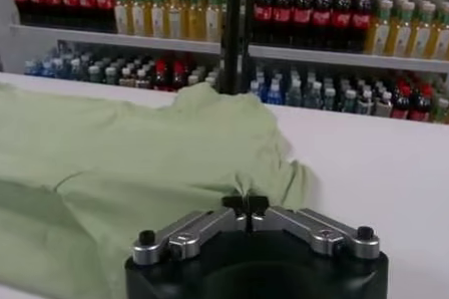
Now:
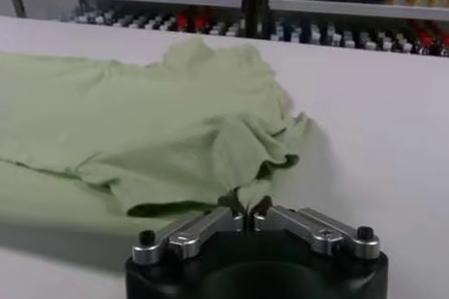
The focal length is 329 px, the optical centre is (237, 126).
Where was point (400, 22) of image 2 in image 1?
[379, 70]
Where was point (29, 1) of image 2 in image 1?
[3, 43]
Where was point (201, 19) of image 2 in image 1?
[181, 64]
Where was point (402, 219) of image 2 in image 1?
out of view
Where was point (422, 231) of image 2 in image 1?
out of view
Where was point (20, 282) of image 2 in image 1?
out of view
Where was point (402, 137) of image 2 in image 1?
[382, 232]
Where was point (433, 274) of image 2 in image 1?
out of view
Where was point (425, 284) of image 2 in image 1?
out of view
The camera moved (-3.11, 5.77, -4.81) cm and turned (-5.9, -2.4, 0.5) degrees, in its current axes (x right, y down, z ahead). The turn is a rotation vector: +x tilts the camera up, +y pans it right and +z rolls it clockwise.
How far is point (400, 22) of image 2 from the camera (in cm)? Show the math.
In image 1: (379, 70)
Lens distortion: small
Corrected for the turn = (379, 70) rotated by (5.9, 2.4, -0.5) degrees = (399, 32)
Disparity in y = 32 − 22 = 10 px
Pixels from centre = 32 − 126 = -94 px
Depth = (focal length × move down − pixels from centre × move ahead) / disparity = (329 × 5.77 − (-94) × (-4.81)) / 10 = (1898.33 − 452.14) / 10 = 1446.19 / 10 = 144.6 cm
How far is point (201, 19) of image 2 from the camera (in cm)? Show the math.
In image 1: (181, 64)
Lens distortion: small
Corrected for the turn = (181, 64) rotated by (5.9, 2.4, -0.5) degrees = (193, 29)
Disparity in y = 29 − 19 = 10 px
Pixels from centre = 29 − 126 = -97 px
Depth = (focal length × move down − pixels from centre × move ahead) / disparity = (329 × 5.77 − (-97) × (-4.81)) / 10 = (1898.33 − 466.57) / 10 = 1431.76 / 10 = 143.2 cm
